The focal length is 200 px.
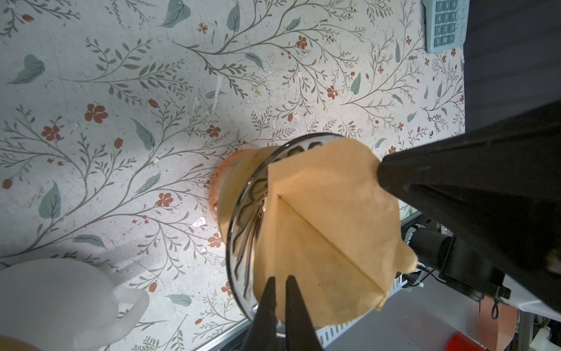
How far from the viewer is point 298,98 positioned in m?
0.27

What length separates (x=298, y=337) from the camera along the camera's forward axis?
0.202ft

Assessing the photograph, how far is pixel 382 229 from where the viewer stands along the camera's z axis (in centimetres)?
12.3

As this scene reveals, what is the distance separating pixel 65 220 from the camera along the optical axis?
0.18 meters

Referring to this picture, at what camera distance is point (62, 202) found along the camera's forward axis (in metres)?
0.18

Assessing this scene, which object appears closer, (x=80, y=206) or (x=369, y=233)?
(x=369, y=233)

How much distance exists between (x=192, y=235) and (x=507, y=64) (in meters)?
0.70

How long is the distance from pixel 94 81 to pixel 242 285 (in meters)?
0.22

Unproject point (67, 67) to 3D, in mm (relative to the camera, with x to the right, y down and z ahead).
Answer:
(-187, -89, 173)

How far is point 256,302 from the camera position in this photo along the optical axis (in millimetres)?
105

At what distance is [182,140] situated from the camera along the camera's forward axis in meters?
0.22

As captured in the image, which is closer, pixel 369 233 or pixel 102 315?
pixel 369 233

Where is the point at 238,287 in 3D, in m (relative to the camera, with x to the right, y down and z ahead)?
(-0.021, 0.051, 0.097)

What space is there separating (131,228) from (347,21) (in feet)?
1.24

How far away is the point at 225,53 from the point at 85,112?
0.15m

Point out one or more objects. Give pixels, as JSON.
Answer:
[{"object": "brown paper coffee filter", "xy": [327, 218]}, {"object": "clear glass dripper", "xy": [240, 212]}]

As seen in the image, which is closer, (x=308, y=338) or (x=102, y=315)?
(x=308, y=338)

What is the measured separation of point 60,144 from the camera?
176mm
